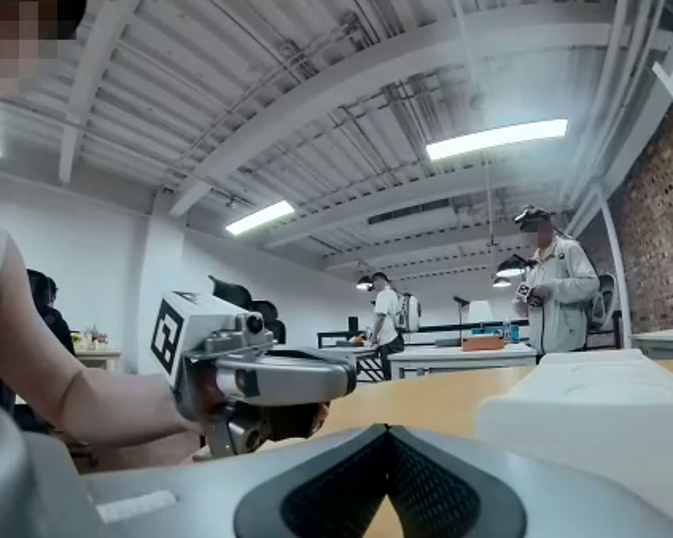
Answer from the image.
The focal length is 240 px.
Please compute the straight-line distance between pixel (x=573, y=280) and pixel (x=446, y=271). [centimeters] 437
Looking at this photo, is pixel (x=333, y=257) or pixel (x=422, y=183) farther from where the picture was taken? pixel (x=333, y=257)
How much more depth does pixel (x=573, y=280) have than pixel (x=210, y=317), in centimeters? 65
